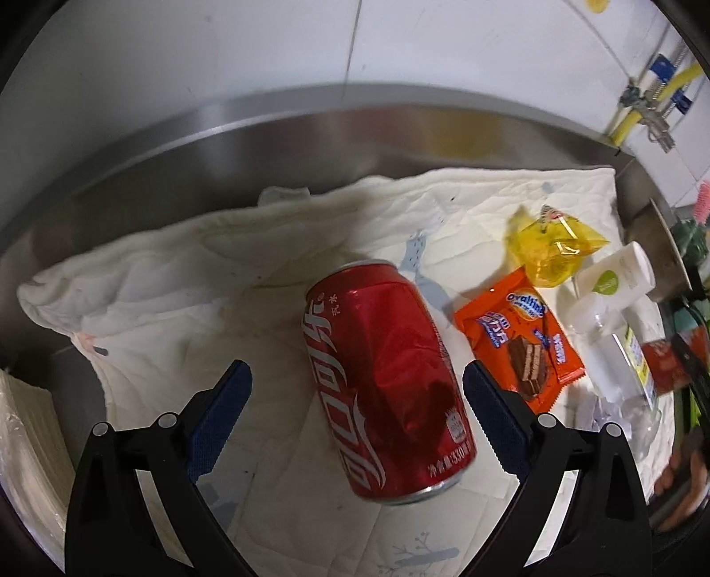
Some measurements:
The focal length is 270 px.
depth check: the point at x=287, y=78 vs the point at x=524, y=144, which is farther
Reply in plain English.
The point at x=524, y=144 sits farther back.
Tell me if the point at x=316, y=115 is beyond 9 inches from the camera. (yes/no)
no
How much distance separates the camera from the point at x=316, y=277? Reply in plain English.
It's about 6.8 inches away.
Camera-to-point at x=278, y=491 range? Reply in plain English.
I'd say 4.8 inches.
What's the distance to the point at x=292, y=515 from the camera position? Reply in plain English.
Depth: 4.6 inches.
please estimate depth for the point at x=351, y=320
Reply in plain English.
4.5 inches.
